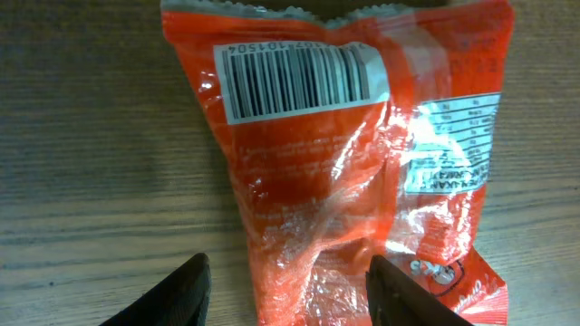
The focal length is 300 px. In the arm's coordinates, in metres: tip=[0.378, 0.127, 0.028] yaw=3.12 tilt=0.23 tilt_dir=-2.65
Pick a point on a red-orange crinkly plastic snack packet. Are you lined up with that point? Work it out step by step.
Red-orange crinkly plastic snack packet: pixel (349, 102)
Going straight down, the gripper lands at: (286, 267)
Offset right in the picture ≈ 0.016 m
Offset up in the picture ≈ 0.053 m
Picture right, in the arm's axes = (cos(yaw), sin(yaw)) = (cos(3.12), sin(3.12)) = (-1.000, 0.022)
Picture up, in the arm's axes = (-sin(yaw), cos(yaw)) = (-0.022, -1.000)
Move = offset right * picture right + offset up * picture up = 0.016 * (-1.000, 0.022) + 0.053 * (-0.022, -1.000) = (-0.017, -0.053) m
Target = tip + move = (0.378, 0.127) + (-0.017, -0.053) = (0.361, 0.074) m
Distance to move = sqrt((-0.017)^2 + (-0.053)^2) = 0.056 m
Lined up (within 0.02 m)? 0.056 >= 0.02, so no
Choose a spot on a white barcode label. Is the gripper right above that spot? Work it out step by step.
White barcode label: pixel (286, 78)
Going straight down, the gripper lands at: (286, 267)
Offset right in the picture ≈ 0.000 m
Offset up in the picture ≈ 0.060 m
Picture right, in the arm's axes = (cos(yaw), sin(yaw)) = (cos(3.12), sin(3.12)) = (-1.000, 0.022)
Picture up, in the arm's axes = (-sin(yaw), cos(yaw)) = (-0.022, -1.000)
Move = offset right * picture right + offset up * picture up = 0.000 * (-1.000, 0.022) + 0.060 * (-0.022, -1.000) = (-0.001, -0.060) m
Target = tip + move = (0.378, 0.127) + (-0.001, -0.060) = (0.377, 0.067) m
Distance to move = sqrt((-0.001)^2 + (-0.060)^2) = 0.060 m
Lined up (within 0.02 m)? 0.060 >= 0.02, so no
